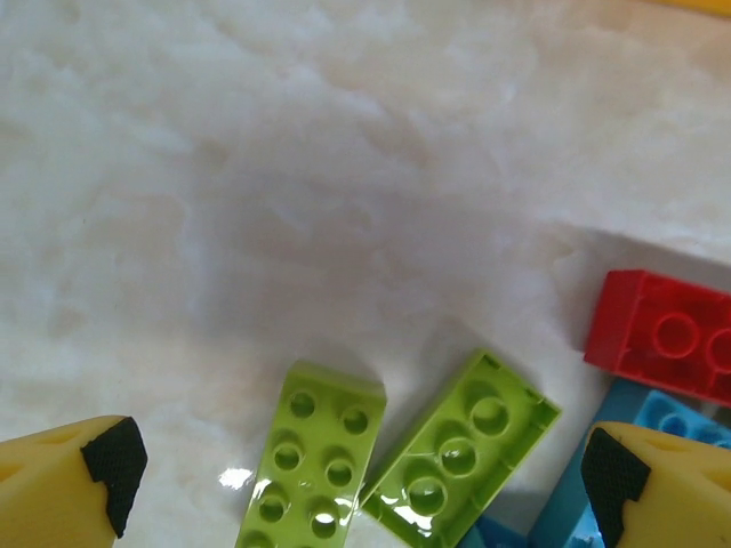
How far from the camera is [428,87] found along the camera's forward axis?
0.15 m

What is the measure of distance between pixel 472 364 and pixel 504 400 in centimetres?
1.8

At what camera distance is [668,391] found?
0.14 metres

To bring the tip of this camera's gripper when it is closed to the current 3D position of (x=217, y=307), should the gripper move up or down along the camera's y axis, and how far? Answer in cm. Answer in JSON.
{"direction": "up", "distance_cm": 2.4}

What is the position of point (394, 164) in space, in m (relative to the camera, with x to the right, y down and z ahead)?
(0.013, -0.039, 0.154)

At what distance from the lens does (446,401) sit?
14.0 centimetres

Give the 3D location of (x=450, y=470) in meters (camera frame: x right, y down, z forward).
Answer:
(0.029, 0.061, 0.142)

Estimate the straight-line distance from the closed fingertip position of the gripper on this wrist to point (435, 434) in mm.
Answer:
60

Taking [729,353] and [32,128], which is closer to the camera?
[729,353]

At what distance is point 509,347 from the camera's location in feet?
0.50

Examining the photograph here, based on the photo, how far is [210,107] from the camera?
0.15m

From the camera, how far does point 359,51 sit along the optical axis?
6.06 inches

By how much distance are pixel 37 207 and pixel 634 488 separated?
0.621 feet

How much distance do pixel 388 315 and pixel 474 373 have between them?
0.03 m

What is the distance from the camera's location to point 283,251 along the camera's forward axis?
0.15 m

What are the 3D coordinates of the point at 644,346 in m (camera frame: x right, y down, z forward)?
(0.085, 0.020, 0.132)

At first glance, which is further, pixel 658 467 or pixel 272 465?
pixel 272 465

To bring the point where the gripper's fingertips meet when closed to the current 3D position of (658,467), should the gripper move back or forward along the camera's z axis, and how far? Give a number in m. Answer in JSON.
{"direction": "back", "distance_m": 0.022}

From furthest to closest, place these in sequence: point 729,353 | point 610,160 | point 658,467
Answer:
point 610,160, point 729,353, point 658,467

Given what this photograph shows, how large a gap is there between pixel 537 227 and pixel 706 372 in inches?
2.58

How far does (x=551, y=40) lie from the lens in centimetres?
15.3

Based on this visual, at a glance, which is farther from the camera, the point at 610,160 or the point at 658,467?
the point at 610,160

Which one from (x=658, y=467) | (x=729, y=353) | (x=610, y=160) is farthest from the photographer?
(x=610, y=160)

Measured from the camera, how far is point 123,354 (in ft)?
0.51

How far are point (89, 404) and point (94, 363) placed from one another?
0.047ft

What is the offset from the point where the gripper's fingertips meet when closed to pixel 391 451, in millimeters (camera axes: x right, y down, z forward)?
(10, 24, 57)

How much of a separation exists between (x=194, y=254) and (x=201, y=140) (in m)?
0.04
